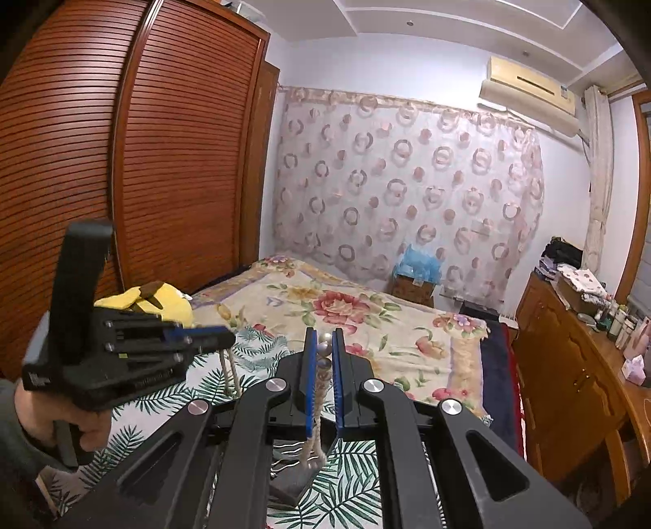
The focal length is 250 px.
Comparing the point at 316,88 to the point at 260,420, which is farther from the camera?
the point at 316,88

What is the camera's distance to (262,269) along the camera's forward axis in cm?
139.6

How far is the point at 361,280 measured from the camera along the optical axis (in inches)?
87.06

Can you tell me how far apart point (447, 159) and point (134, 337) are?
2056 millimetres

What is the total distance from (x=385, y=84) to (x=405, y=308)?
1.76 m

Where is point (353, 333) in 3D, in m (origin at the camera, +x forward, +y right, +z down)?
(1.055, 0.127, 0.253)

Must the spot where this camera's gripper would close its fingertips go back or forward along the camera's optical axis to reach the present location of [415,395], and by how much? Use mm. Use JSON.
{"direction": "forward", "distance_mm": 616}

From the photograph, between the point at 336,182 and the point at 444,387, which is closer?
the point at 444,387

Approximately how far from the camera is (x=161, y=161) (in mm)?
755

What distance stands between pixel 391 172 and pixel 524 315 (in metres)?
1.61

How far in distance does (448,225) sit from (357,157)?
36.17 inches

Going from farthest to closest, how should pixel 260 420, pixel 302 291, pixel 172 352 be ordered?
pixel 302 291, pixel 172 352, pixel 260 420

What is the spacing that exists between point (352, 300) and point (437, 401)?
2.269 ft

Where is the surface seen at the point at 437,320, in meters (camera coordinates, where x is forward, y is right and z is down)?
(1.197, 0.589, 0.238)

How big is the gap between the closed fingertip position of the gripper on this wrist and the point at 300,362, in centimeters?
3.4

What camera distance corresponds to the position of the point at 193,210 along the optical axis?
1007mm

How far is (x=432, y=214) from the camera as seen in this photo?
182.1 centimetres

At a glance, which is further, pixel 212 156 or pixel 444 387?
pixel 212 156

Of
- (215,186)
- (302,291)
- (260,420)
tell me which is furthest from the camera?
(302,291)

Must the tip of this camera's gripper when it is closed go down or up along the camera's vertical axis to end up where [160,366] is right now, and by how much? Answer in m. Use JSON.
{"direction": "down", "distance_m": 0.020}

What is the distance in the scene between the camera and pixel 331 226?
2161 mm

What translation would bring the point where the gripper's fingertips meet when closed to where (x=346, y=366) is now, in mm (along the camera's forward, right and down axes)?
(-37, 7, -1)

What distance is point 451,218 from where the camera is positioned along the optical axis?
5.789 feet

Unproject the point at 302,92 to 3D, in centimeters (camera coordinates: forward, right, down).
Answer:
(183.1, -19.3, -164.4)

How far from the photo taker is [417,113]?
1.57m

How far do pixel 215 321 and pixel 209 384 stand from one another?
0.56 metres

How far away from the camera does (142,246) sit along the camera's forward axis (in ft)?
2.60
